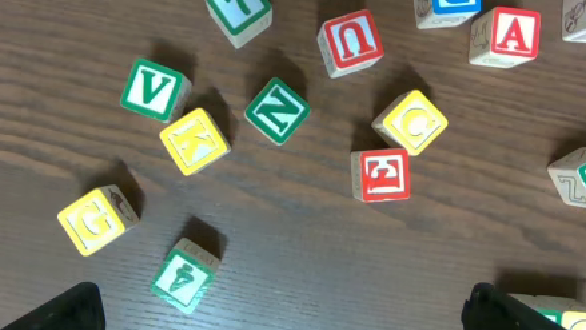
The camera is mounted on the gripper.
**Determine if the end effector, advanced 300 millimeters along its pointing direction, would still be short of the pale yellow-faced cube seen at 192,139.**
Nope.

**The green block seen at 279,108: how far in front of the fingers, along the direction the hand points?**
171 millimeters.

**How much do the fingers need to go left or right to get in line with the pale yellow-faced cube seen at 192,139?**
51 millimeters left.

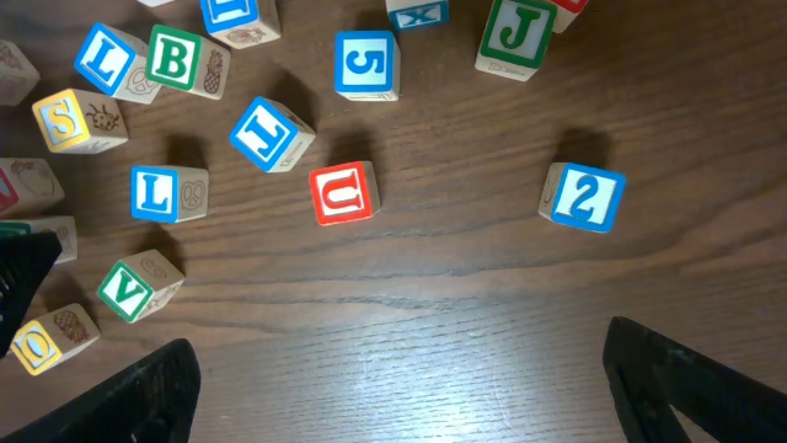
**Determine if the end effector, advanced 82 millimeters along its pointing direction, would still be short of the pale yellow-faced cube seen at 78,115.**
Yep.

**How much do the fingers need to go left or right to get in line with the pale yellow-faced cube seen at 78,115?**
180 millimeters left.

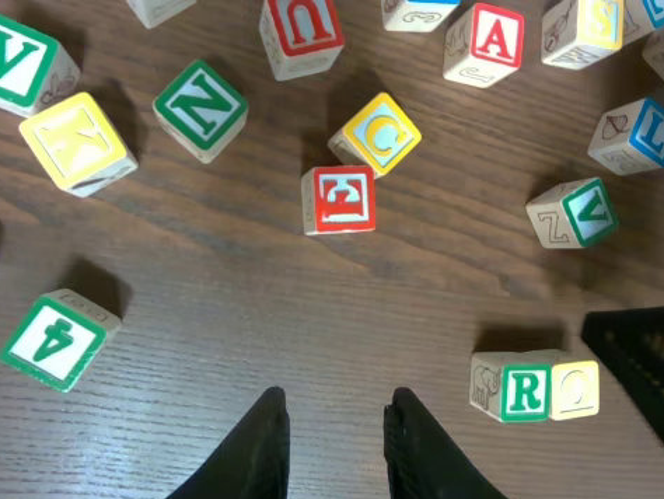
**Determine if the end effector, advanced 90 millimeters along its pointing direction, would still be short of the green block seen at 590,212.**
Yep.

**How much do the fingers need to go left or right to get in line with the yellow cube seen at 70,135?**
104 millimeters left.

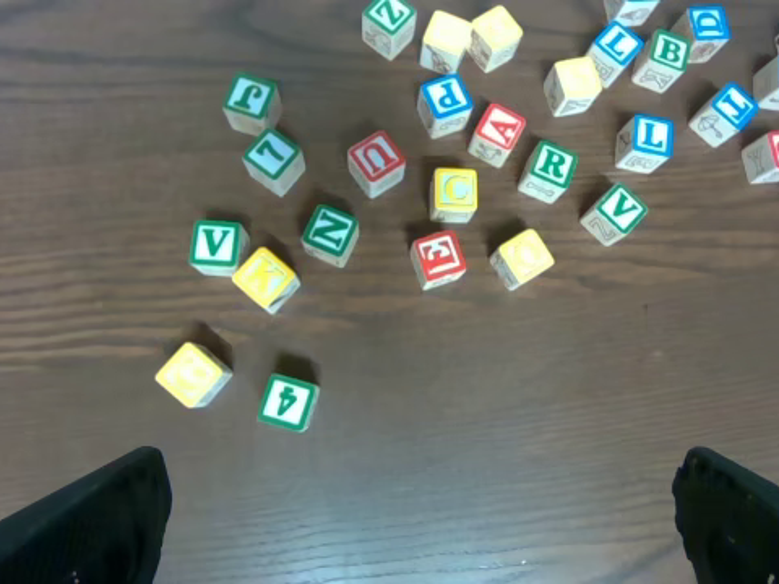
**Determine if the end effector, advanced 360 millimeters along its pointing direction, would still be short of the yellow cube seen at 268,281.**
Nope.

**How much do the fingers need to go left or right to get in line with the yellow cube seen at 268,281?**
96 millimeters left.

